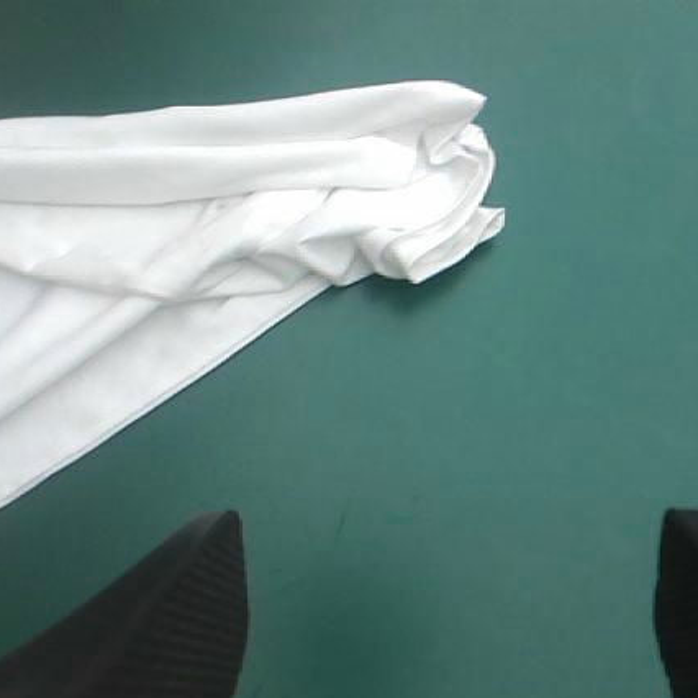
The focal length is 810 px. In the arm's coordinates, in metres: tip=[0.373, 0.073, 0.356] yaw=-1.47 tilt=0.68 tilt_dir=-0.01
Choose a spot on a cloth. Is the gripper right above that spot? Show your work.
Cloth: pixel (102, 258)
Where the gripper would land: (380, 598)
Gap right in the picture ~ -0.146 m
Gap up in the picture ~ 0.162 m
Picture right, in the arm's axes = (cos(yaw), sin(yaw)) = (cos(-1.47), sin(-1.47)) = (0.101, -0.995)
Picture up, in the arm's axes = (-sin(yaw), cos(yaw)) = (0.995, 0.101)
Move = gap right * picture right + gap up * picture up = -0.146 * (0.101, -0.995) + 0.162 * (0.995, 0.101) = (0.146, 0.162) m
New position = tip + move = (0.373, 0.073) + (0.146, 0.162) = (0.519, 0.235) m
Length of the move = sqrt(0.146**2 + 0.162**2) = 0.218 m
Lined up (within 0.02 m)? 0.218 >= 0.02, so no
